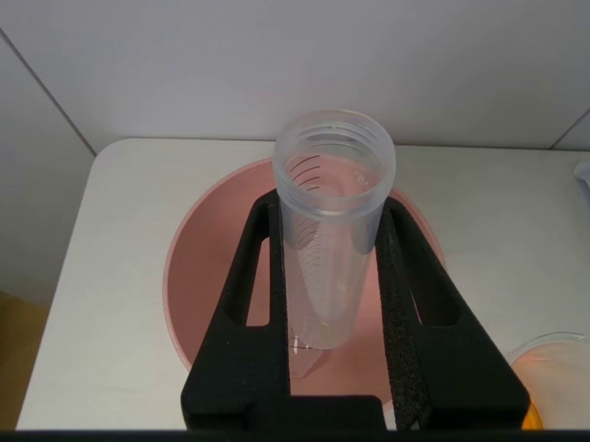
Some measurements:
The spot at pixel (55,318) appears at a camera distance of 27.1 cm.
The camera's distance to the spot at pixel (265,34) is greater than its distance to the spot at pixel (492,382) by 17.4 cm.
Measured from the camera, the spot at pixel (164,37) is 24.3 cm away.
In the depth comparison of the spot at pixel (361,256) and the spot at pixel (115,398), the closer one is the spot at pixel (361,256).
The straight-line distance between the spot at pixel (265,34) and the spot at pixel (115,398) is 24.7 cm.
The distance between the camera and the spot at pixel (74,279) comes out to 28.3 cm.
